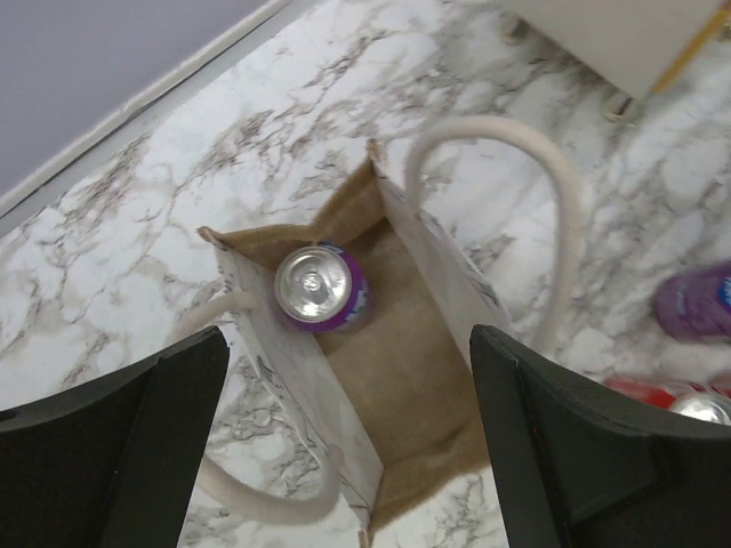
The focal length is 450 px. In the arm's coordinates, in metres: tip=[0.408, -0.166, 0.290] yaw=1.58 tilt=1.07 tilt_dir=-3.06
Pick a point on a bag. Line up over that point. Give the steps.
Bag: at (379, 400)
Going straight down, the gripper lands at: (399, 354)
Gap right in the picture ≈ -0.018 m
Gap up in the picture ≈ -0.040 m
Picture right, in the arm's axes = (cos(yaw), sin(yaw)) = (cos(1.58), sin(1.58)) = (-0.009, 1.000)
Picture up, in the arm's axes = (-sin(yaw), cos(yaw)) = (-1.000, -0.009)
Move = gap right × picture right + gap up × picture up = -0.018 × (-0.009, 1.000) + (-0.040) × (-1.000, -0.009) = (0.040, -0.018) m
New position = tip + move = (0.408, -0.166) + (0.040, -0.018) = (0.448, -0.184) m
Length of the move = √(0.040² + (-0.018)²) = 0.044 m
Lined up before the move (within 0.02 m)? 0.044 ≥ 0.02, so no
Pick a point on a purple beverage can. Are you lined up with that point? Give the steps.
Purple beverage can: at (321, 285)
Going straight down, the gripper lands at: (399, 354)
Gap right in the picture ≈ -0.046 m
Gap up in the picture ≈ 0.046 m
Picture right, in the arm's axes = (cos(yaw), sin(yaw)) = (cos(1.58), sin(1.58)) = (-0.009, 1.000)
Picture up, in the arm's axes = (-sin(yaw), cos(yaw)) = (-1.000, -0.009)
Move = gap right × picture right + gap up × picture up = -0.046 × (-0.009, 1.000) + 0.046 × (-1.000, -0.009) = (-0.046, -0.046) m
New position = tip + move = (0.408, -0.166) + (-0.046, -0.046) = (0.362, -0.212) m
Length of the move = √((-0.046)² + (-0.046)²) = 0.065 m
Lined up (within 0.02 m)? 0.065 ≥ 0.02, so no
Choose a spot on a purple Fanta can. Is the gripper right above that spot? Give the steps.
Purple Fanta can: at (693, 299)
Going straight down, the gripper lands at: (399, 354)
Gap right in the picture ≈ 0.222 m
Gap up in the picture ≈ 0.035 m
Picture right, in the arm's axes = (cos(yaw), sin(yaw)) = (cos(1.58), sin(1.58)) = (-0.009, 1.000)
Picture up, in the arm's axes = (-sin(yaw), cos(yaw)) = (-1.000, -0.009)
Move = gap right × picture right + gap up × picture up = 0.222 × (-0.009, 1.000) + 0.035 × (-1.000, -0.009) = (-0.037, 0.222) m
New position = tip + move = (0.408, -0.166) + (-0.037, 0.222) = (0.371, 0.056) m
Length of the move = √((-0.037)² + 0.222²) = 0.225 m
Lined up (within 0.02 m)? 0.225 ≥ 0.02, so no
